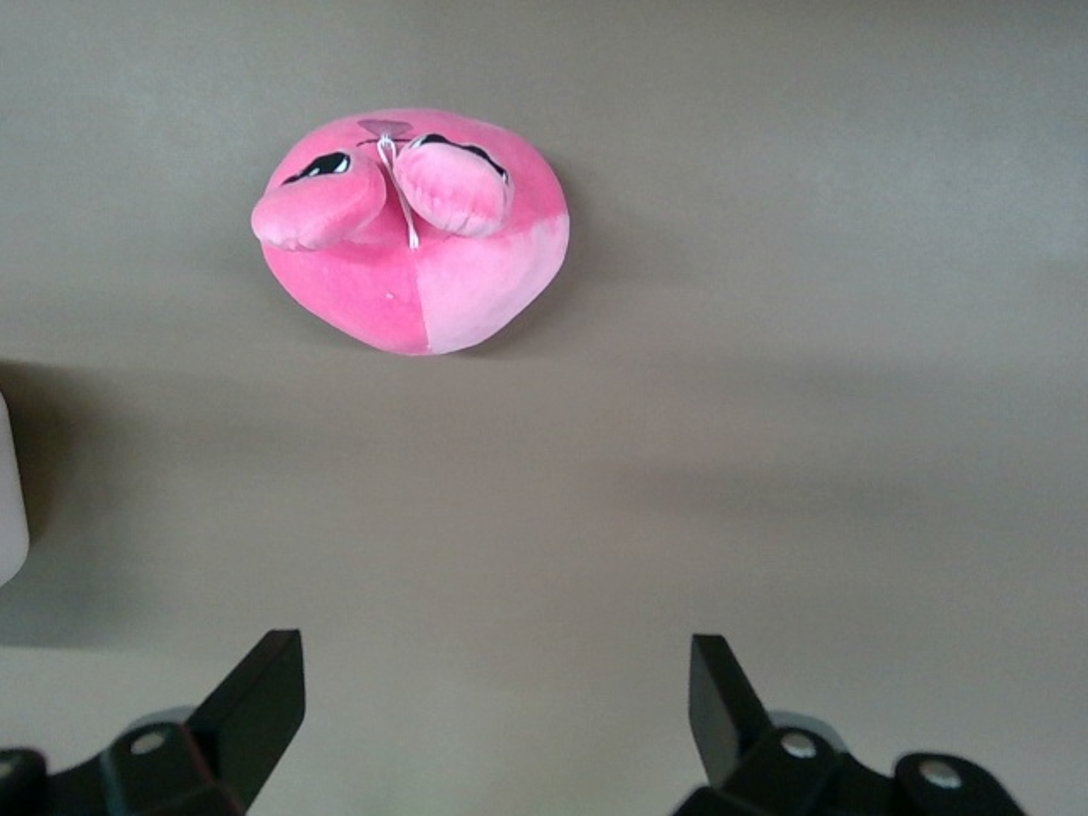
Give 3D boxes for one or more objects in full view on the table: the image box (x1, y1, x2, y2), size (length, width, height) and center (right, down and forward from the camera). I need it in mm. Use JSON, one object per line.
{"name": "pink plush toy", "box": [252, 109, 570, 355], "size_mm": [156, 130, 209], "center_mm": [-66, -97, 377]}

